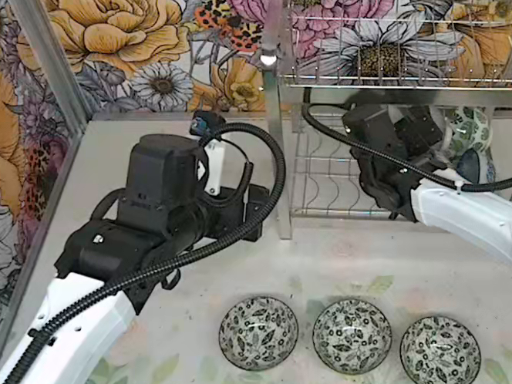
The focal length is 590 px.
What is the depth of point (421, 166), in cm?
75.3
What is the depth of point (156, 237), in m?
0.528
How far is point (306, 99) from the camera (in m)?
0.795
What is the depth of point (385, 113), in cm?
77.3
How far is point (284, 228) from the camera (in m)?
1.020
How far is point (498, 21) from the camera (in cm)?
109.1
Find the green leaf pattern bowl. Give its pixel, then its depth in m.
(465, 126), 1.141 m
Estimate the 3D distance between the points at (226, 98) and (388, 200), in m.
0.599
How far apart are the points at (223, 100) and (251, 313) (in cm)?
50.8
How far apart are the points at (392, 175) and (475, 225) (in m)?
0.137
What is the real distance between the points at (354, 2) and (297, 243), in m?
0.446
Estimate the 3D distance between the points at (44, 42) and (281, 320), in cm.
67.4
